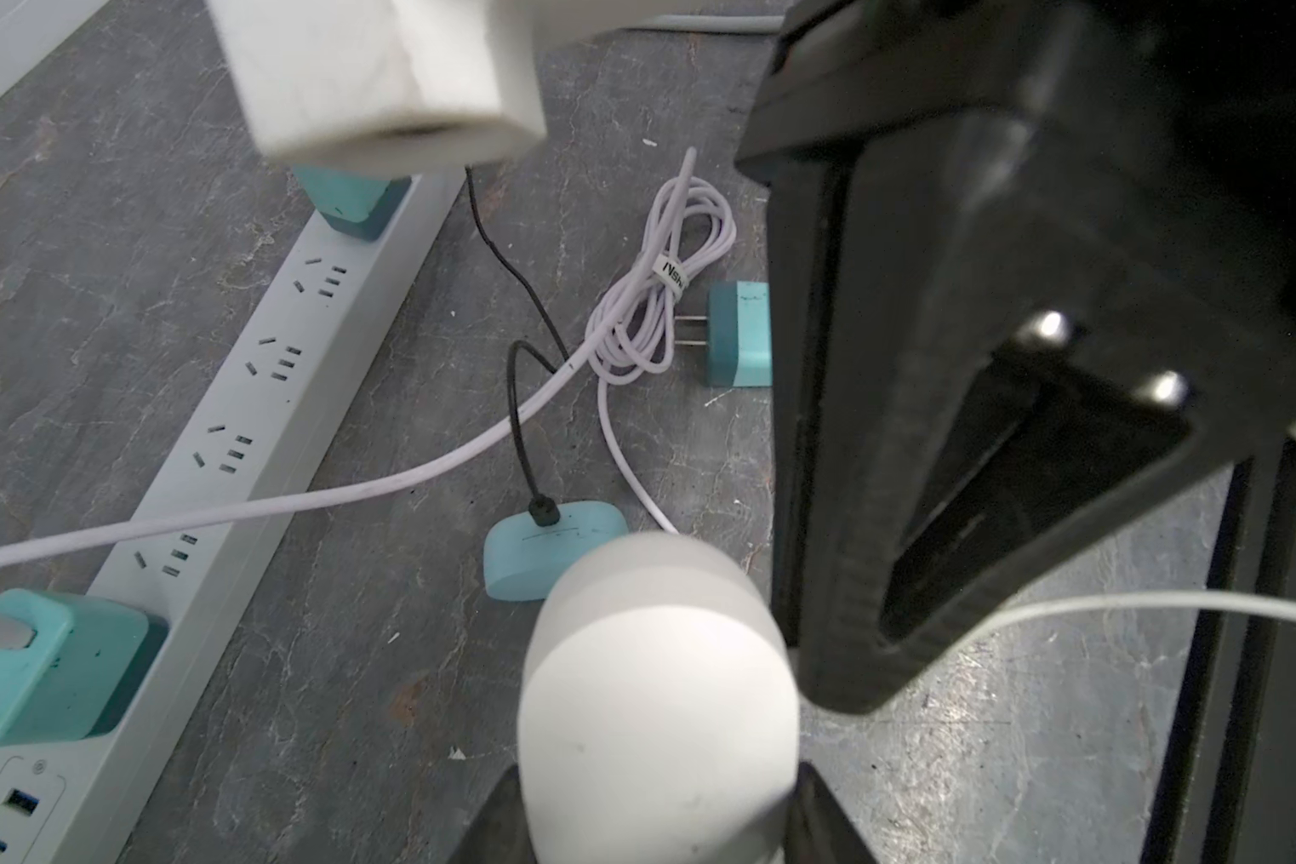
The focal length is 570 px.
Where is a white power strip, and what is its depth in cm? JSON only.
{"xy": [271, 367], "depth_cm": 25.0}
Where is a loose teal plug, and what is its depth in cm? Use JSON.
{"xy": [739, 336], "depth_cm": 24.8}
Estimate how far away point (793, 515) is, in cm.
9.9
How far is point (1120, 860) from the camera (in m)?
0.209
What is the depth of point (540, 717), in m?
0.077
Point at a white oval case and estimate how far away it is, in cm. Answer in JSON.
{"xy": [654, 720], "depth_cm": 7.6}
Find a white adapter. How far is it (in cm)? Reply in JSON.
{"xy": [368, 58], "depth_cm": 6.1}
